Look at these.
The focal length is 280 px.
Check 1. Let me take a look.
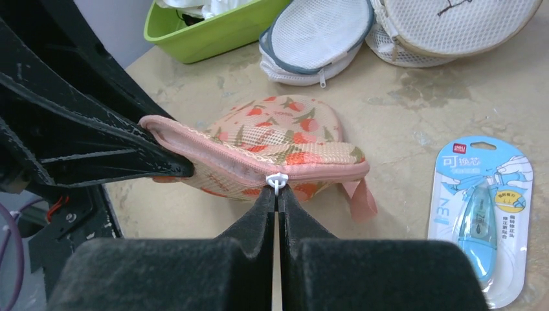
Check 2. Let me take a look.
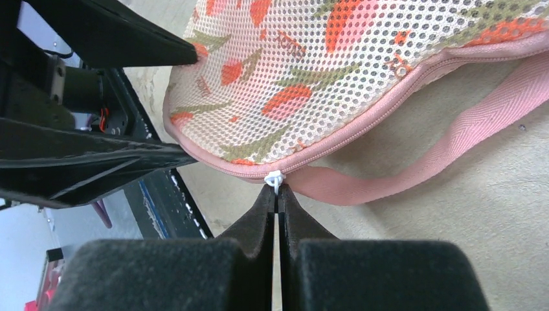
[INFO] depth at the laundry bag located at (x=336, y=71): 12.8 cm.
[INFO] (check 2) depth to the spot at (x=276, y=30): 15.0 cm.
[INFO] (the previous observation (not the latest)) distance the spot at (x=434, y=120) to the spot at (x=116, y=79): 31.6 cm.
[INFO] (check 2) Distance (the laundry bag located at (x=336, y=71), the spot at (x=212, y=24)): 10.4 cm.
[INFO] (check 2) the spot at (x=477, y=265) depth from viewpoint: 13.1 cm.
